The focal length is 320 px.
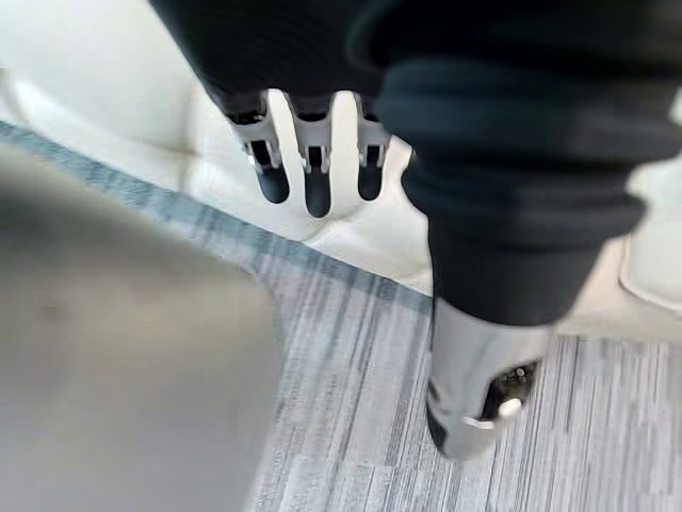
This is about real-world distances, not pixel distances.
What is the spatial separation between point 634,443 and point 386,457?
1134 mm

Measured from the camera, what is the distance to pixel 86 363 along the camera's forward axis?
14.9 centimetres

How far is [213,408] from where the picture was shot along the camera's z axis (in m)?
0.201

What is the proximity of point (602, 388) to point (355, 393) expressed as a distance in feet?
3.276

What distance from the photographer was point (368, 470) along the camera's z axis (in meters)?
0.669

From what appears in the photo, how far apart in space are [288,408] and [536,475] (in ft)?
2.596

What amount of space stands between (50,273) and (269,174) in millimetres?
106

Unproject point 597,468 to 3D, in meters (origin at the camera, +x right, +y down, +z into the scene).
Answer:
(0.812, 0.672, 1.072)

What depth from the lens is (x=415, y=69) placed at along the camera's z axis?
0.051 m

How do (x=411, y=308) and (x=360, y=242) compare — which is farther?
(x=411, y=308)

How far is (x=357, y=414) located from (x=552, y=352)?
69.7cm

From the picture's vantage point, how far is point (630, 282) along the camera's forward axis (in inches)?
17.94

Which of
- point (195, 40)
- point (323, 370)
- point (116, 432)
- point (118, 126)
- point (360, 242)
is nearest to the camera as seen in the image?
point (195, 40)

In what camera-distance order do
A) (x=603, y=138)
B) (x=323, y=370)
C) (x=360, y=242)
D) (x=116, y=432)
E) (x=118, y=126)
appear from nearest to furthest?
(x=603, y=138) → (x=116, y=432) → (x=118, y=126) → (x=360, y=242) → (x=323, y=370)

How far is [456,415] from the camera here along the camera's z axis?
0.246 feet

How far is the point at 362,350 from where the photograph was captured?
2.278 ft

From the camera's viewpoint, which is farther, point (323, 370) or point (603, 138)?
point (323, 370)

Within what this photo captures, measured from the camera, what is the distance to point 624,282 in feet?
1.506

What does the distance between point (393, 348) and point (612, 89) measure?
28.57 inches

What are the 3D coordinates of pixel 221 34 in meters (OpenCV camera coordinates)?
(-0.025, -0.044, 0.062)

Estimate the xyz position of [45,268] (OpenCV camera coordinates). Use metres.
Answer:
(-0.135, 0.002, 0.144)

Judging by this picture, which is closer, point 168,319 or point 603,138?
point 603,138

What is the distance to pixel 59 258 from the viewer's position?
13.9 cm
